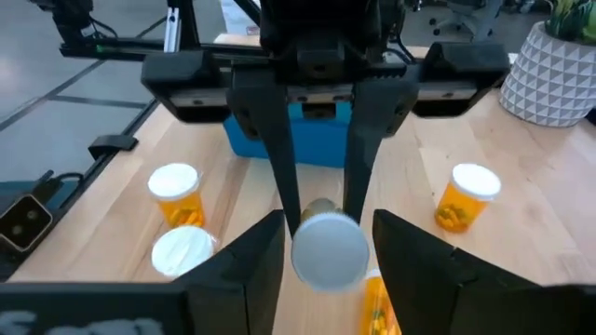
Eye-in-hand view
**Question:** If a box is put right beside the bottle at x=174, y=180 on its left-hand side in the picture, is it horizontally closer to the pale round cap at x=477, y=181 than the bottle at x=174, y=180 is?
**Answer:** no

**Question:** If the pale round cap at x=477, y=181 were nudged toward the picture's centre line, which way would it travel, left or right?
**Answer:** left

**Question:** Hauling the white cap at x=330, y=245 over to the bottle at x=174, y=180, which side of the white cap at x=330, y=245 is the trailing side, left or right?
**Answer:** right

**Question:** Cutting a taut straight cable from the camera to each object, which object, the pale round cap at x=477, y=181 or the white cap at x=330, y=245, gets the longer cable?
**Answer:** the pale round cap

